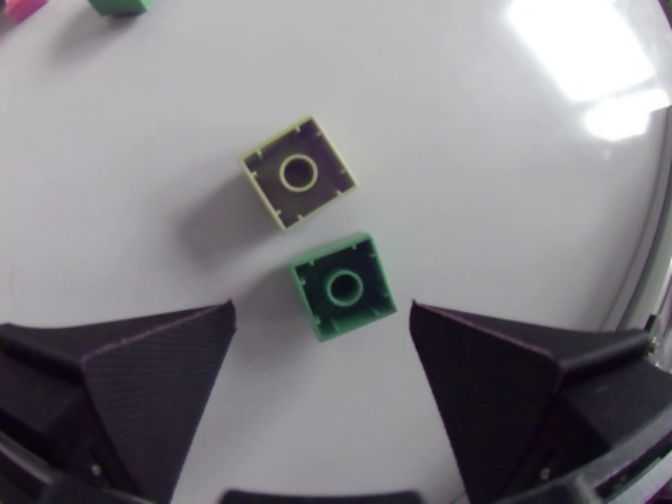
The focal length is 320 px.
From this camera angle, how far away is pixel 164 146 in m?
0.12

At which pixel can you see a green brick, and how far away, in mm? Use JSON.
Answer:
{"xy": [342, 286], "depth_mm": 119}

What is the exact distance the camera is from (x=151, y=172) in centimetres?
11.8

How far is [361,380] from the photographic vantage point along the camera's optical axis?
0.470 feet

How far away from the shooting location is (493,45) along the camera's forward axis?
13.7 cm

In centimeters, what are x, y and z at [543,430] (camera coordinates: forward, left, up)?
(4.4, -4.0, -3.5)

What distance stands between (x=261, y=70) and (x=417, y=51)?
7.7cm

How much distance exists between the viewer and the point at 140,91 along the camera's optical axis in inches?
4.41

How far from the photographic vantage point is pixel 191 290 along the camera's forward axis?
126 millimetres

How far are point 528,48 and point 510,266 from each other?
13.6 cm

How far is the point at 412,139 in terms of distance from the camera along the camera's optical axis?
0.441 ft

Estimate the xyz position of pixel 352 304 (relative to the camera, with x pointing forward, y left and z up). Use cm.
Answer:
(11.9, -0.6, -2.0)

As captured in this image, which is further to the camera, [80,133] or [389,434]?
[389,434]

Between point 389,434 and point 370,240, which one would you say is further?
point 389,434

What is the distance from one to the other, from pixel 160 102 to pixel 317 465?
19.9 centimetres

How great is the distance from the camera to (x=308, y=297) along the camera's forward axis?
11.8cm
